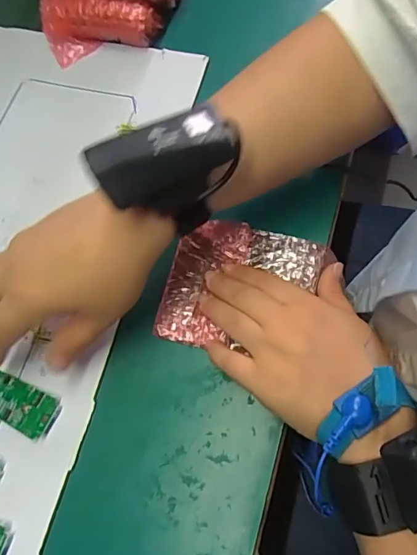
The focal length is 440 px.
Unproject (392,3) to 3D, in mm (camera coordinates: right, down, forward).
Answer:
(102, -152, 227)

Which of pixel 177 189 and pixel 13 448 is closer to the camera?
pixel 177 189

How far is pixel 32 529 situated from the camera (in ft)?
1.007

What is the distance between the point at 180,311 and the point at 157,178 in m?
0.132

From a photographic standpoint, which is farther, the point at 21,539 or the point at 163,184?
the point at 21,539

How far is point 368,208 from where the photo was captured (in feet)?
1.770

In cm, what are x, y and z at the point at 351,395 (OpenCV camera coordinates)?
(8.2, 6.6, 24.7)

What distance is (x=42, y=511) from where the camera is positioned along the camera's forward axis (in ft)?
1.015

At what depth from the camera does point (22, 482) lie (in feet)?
1.040

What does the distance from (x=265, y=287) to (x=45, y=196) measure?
8.28 inches

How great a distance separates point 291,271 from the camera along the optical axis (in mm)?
333

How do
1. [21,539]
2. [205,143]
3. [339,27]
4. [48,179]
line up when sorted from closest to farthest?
[205,143]
[339,27]
[21,539]
[48,179]

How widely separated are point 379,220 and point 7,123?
40.0 cm

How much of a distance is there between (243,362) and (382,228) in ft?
0.961

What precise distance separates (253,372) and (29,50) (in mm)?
387

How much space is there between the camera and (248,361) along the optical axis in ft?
0.937

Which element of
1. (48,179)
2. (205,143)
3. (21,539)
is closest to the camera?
(205,143)

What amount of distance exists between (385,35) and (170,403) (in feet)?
0.894

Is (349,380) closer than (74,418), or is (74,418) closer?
(349,380)

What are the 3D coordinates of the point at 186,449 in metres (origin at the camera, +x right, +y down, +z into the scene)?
(-0.012, 0.115, 0.309)

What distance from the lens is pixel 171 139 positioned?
0.708 ft

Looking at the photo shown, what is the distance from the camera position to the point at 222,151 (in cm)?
22.4

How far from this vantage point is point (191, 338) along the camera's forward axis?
32.7cm
